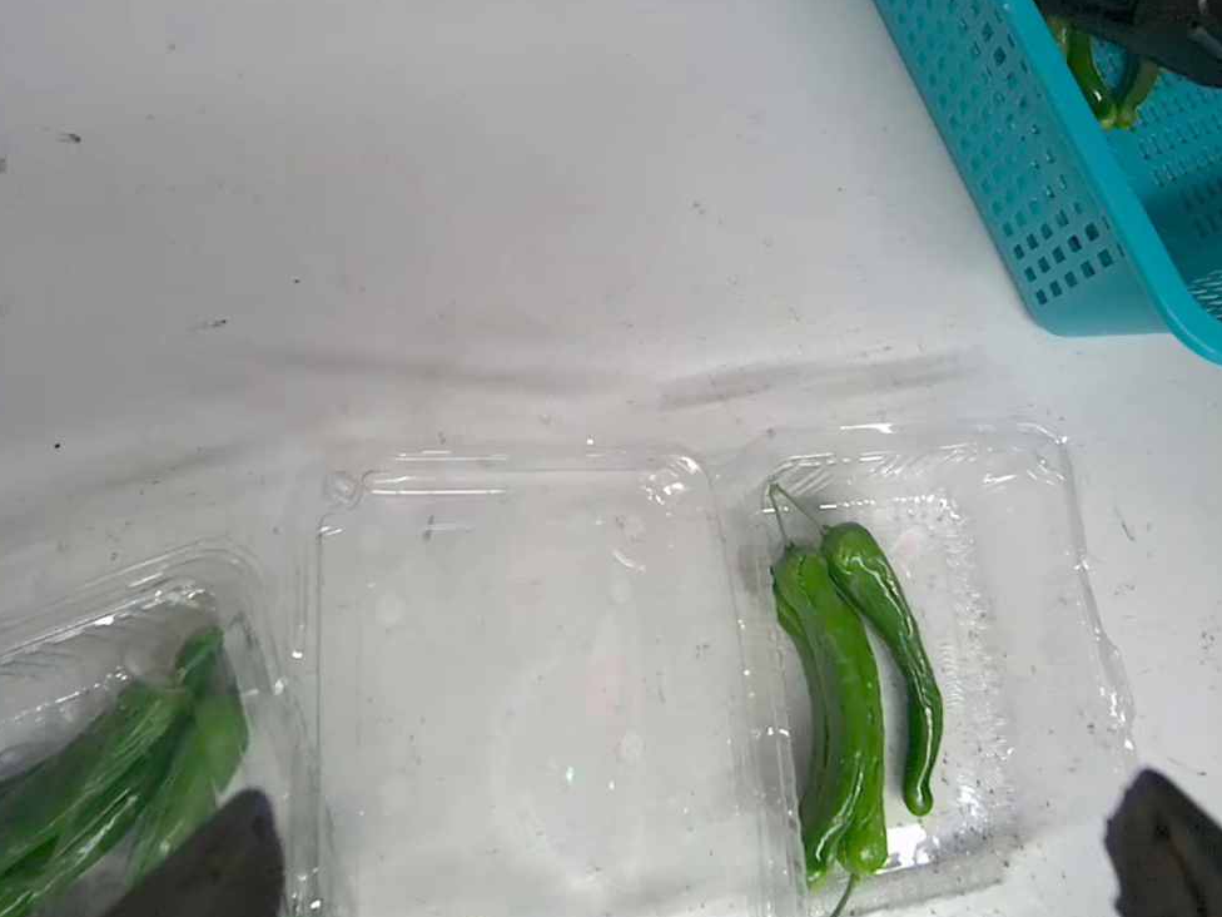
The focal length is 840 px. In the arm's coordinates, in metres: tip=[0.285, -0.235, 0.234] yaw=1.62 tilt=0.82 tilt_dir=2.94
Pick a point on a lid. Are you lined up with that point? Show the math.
Lid: pixel (523, 633)
Going straight down, the gripper lands at: (526, 706)
Offset right in the picture ≈ -0.003 m
Offset up in the picture ≈ 0.023 m
Picture right, in the arm's axes = (cos(yaw), sin(yaw)) = (cos(1.62), sin(1.62)) = (-0.049, 0.999)
Picture up, in the arm's axes = (-sin(yaw), cos(yaw)) = (-0.999, -0.049)
Move = offset right × picture right + offset up × picture up = -0.003 × (-0.049, 0.999) + 0.023 × (-0.999, -0.049) = (-0.023, -0.004) m
Target = tip + move = (0.285, -0.235) + (-0.023, -0.004) = (0.262, -0.239) m
Length of the move = √((-0.023)² + (-0.004)²) = 0.023 m
Lined up (within 0.02 m)? 0.023 ≥ 0.02, so no
